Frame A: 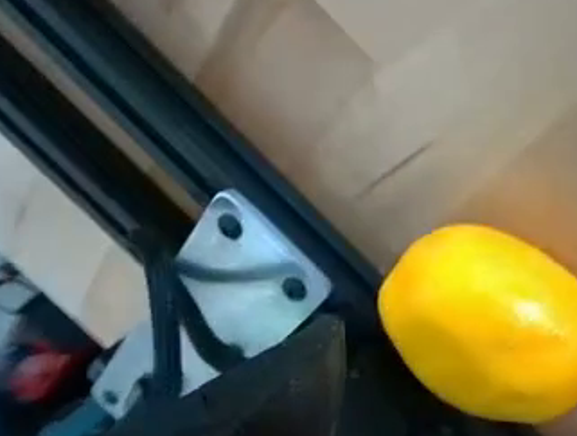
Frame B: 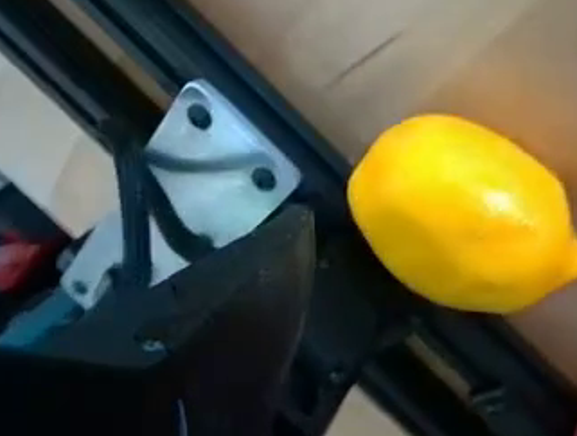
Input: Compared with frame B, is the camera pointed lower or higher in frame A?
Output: higher
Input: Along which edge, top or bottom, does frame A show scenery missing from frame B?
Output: top
